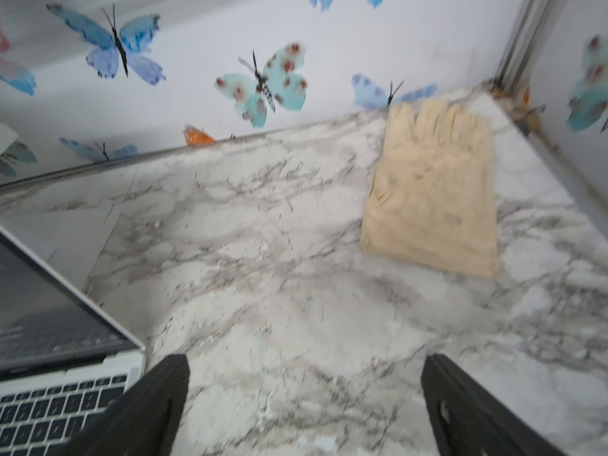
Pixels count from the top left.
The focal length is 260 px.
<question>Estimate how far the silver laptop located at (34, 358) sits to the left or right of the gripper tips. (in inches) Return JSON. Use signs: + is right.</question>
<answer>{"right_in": -11.4}</answer>
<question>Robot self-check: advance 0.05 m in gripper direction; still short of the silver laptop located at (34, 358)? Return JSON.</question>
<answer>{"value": true}</answer>
